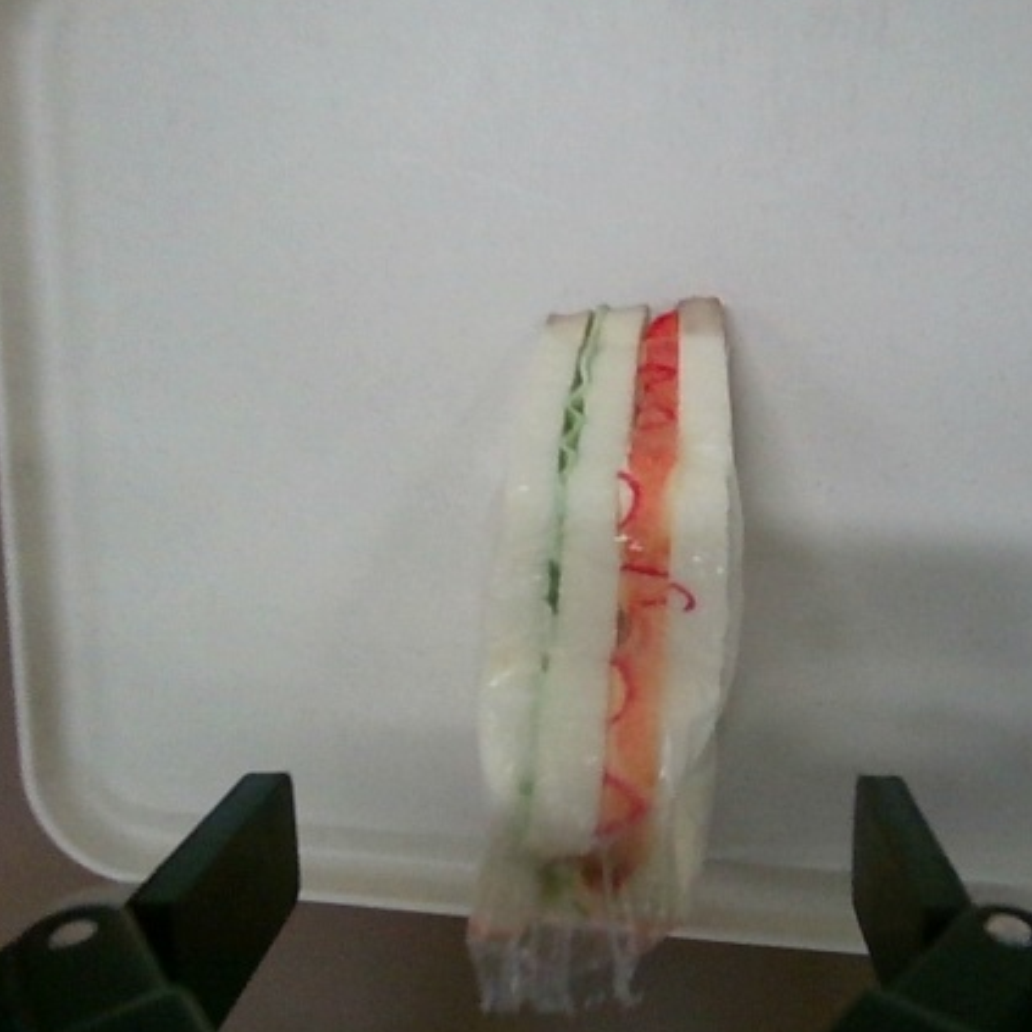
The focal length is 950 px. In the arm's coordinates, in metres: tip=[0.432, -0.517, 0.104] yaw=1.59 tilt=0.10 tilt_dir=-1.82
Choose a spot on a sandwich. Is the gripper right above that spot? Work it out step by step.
Sandwich: pixel (611, 620)
Where the gripper would land: (599, 742)
Gap right in the image ≈ 0.001 m
Gap up in the image ≈ 0.021 m
Image right, in the arm's axes = (cos(yaw), sin(yaw)) = (cos(1.59), sin(1.59)) = (-0.019, 1.000)
Image up, in the arm's axes = (-sin(yaw), cos(yaw)) = (-1.000, -0.019)
Move = gap right * image right + gap up * image up = 0.001 * (-0.019, 1.000) + 0.021 * (-1.000, -0.019) = (-0.021, 0.001) m
Goal = tip + move = (0.432, -0.517) + (-0.021, 0.001) = (0.411, -0.516) m
Length of the move = sqrt((-0.021)^2 + 0.001^2) = 0.021 m
Lined up (within 0.02 m)? 0.021 >= 0.02, so no
